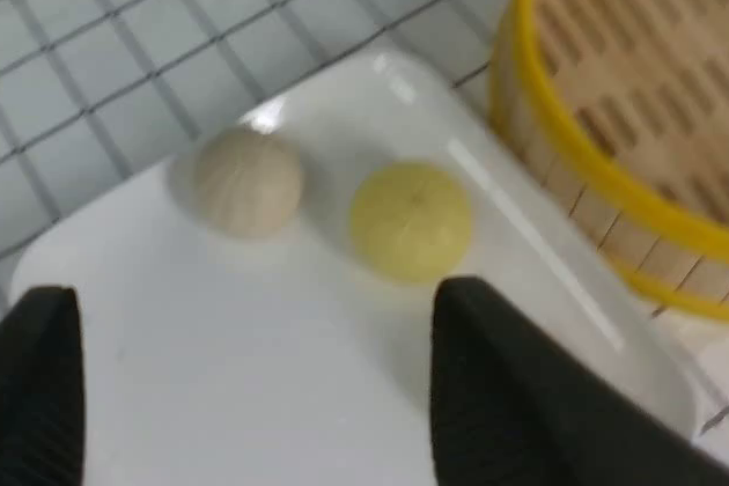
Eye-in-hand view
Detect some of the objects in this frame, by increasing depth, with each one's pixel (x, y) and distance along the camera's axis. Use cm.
1. white tray: [211, 358]; 47.2 cm
2. beige round object: [249, 183]; 47.9 cm

